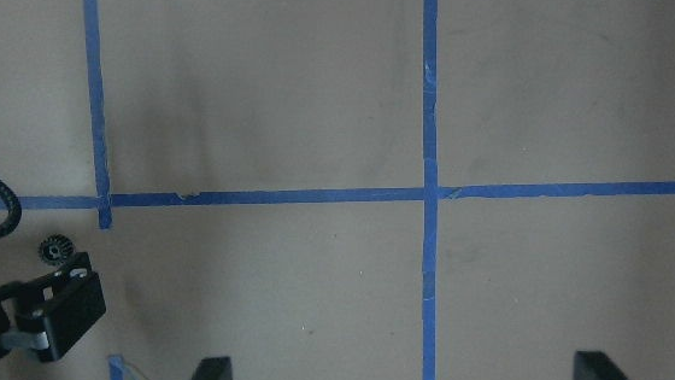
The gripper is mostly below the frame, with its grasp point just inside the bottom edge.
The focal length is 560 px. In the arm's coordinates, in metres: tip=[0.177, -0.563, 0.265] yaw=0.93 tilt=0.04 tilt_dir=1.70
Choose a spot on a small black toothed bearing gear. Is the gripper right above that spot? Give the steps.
Small black toothed bearing gear: at (57, 249)
Going straight down, the gripper lands at: (364, 212)
Gap right in the image ~ -0.232 m
Gap up in the image ~ -0.022 m
Image right, in the arm's axes = (cos(yaw), sin(yaw)) = (cos(0.93), sin(0.93)) = (0.598, 0.802)
Image up, in the arm's axes = (-sin(yaw), cos(yaw)) = (-0.802, 0.598)
Move = gap right * image right + gap up * image up = -0.232 * (0.598, 0.802) + (-0.022) * (-0.802, 0.598) = (-0.121, -0.199) m
New position = tip + move = (0.177, -0.563) + (-0.121, -0.199) = (0.056, -0.762) m
Length of the move = sqrt((-0.121)**2 + (-0.199)**2) = 0.233 m
Lined up (within 0.02 m)? 0.233 >= 0.02, so no
